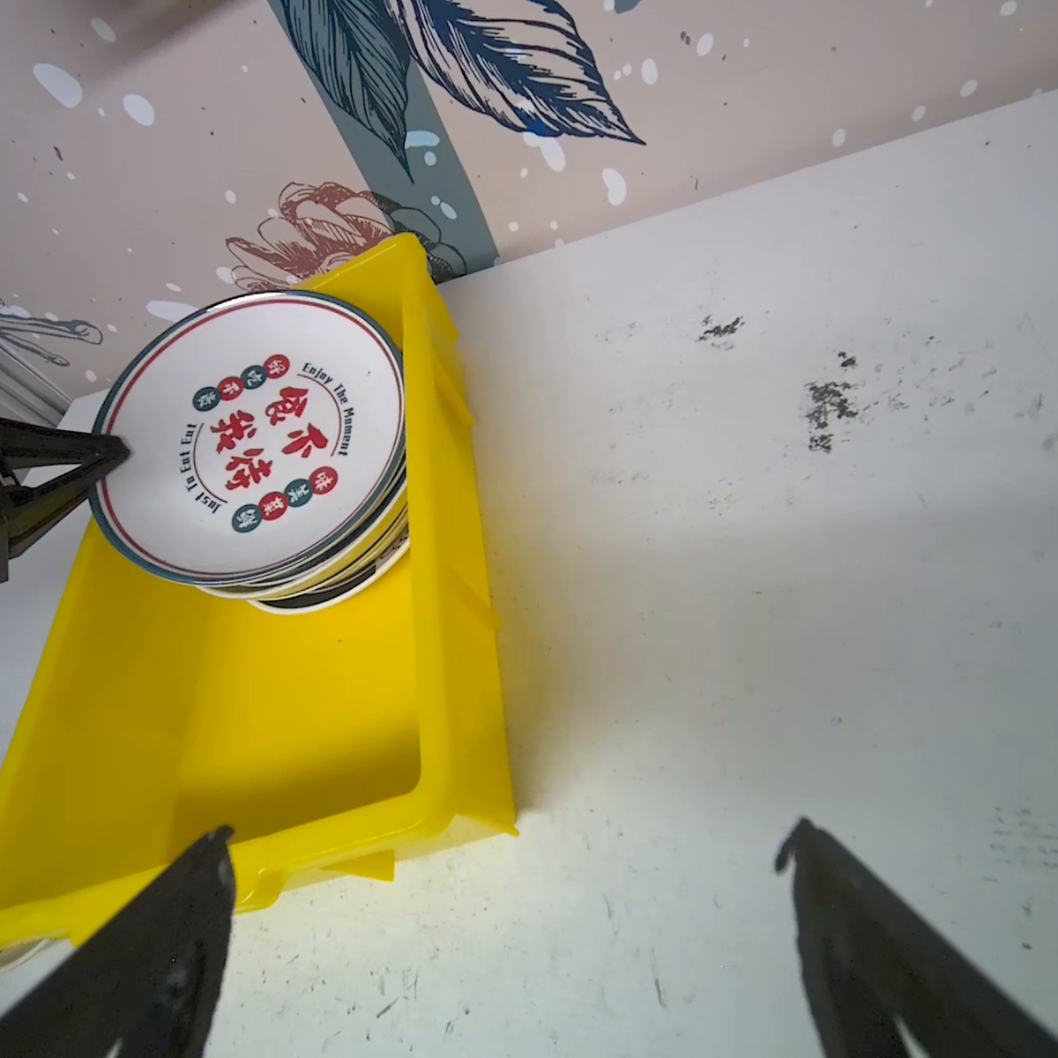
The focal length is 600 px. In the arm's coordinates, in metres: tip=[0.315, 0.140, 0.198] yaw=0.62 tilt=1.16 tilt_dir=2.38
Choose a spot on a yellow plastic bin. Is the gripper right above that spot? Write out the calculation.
Yellow plastic bin: at (309, 729)
Going straight down, the gripper lands at: (700, 942)
Offset right in the picture ≈ -0.204 m
Offset up in the picture ≈ 0.104 m
Picture right, in the arm's axes = (cos(yaw), sin(yaw)) = (cos(0.62), sin(0.62)) = (0.814, 0.581)
Picture up, in the arm's axes = (-sin(yaw), cos(yaw)) = (-0.581, 0.814)
Move = offset right × picture right + offset up × picture up = -0.204 × (0.814, 0.581) + 0.104 × (-0.581, 0.814) = (-0.226, -0.034) m
Target = tip + move = (0.315, 0.140) + (-0.226, -0.034) = (0.089, 0.106) m
Length of the move = √((-0.226)² + (-0.034)²) = 0.229 m
Lined up (within 0.02 m)? 0.229 ≥ 0.02, so no
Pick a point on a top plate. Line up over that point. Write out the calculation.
Top plate: at (256, 413)
Going straight down, the gripper lands at: (700, 942)
Offset right in the picture ≈ -0.227 m
Offset up in the picture ≈ 0.283 m
Picture right, in the arm's axes = (cos(yaw), sin(yaw)) = (cos(0.62), sin(0.62)) = (0.814, 0.581)
Picture up, in the arm's axes = (-sin(yaw), cos(yaw)) = (-0.581, 0.814)
Move = offset right × picture right + offset up × picture up = -0.227 × (0.814, 0.581) + 0.283 × (-0.581, 0.814) = (-0.349, 0.098) m
Target = tip + move = (0.315, 0.140) + (-0.349, 0.098) = (-0.034, 0.238) m
Length of the move = √((-0.349)² + 0.098²) = 0.362 m
Lined up already (within 0.02 m)? 0.362 ≥ 0.02, so no
